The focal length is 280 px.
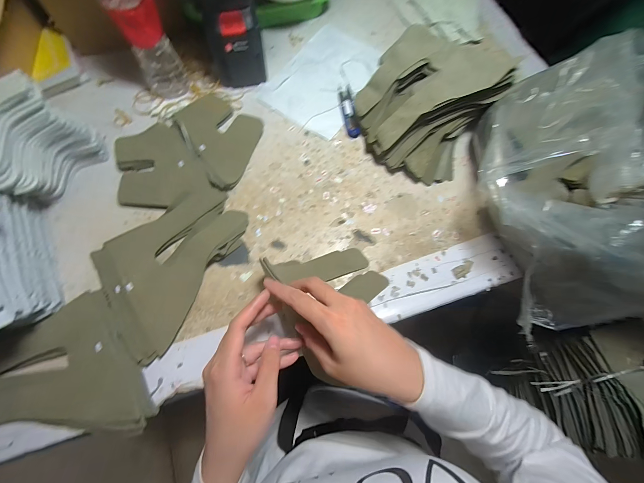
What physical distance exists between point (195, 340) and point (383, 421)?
26.9cm

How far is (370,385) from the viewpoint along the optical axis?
21.9 cm

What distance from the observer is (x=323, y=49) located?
1.577 ft

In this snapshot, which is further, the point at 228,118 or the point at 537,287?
the point at 228,118

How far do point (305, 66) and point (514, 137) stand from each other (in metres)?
0.341

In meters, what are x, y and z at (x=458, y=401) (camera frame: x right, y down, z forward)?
(0.114, 0.134, 0.231)

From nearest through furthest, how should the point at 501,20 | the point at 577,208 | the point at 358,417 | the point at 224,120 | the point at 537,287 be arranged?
the point at 577,208, the point at 537,287, the point at 358,417, the point at 224,120, the point at 501,20

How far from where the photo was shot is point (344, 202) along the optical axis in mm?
388

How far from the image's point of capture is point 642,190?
10.88 inches

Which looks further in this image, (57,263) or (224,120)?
(224,120)

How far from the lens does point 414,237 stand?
1.214 ft

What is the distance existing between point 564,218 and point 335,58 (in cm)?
41.5

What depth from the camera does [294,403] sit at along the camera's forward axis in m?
0.399

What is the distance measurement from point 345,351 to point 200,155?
13.02 inches

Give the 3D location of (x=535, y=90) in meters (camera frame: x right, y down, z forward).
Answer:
(0.247, -0.176, 0.320)

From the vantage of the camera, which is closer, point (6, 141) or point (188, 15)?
point (6, 141)

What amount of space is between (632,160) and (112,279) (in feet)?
1.854

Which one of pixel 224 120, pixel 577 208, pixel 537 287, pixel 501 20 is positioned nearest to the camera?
pixel 577 208

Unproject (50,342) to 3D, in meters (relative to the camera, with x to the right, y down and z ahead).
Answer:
(-0.300, 0.112, 0.304)

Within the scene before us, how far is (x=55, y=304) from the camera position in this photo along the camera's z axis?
0.313 meters

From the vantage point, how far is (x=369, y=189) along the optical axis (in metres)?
0.396

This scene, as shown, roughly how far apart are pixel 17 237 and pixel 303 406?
39.6cm

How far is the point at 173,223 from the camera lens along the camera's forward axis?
13.88 inches
